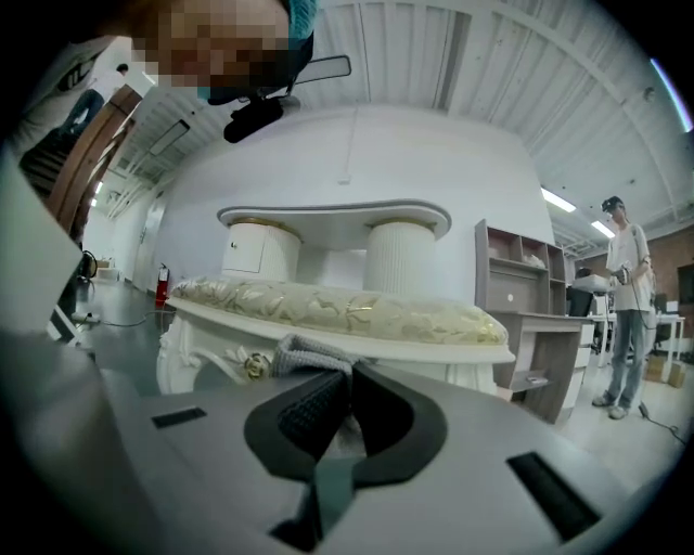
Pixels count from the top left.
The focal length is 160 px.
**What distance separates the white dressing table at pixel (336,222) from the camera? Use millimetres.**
about 669 millimetres

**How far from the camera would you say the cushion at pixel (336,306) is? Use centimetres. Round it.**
about 11 centimetres

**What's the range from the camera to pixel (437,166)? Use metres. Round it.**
about 1.09 metres

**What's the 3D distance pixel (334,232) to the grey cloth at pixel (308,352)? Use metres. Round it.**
about 0.75 metres

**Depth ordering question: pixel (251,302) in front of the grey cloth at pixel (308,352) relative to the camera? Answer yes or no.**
no

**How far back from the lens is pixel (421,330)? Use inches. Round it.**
about 4 inches

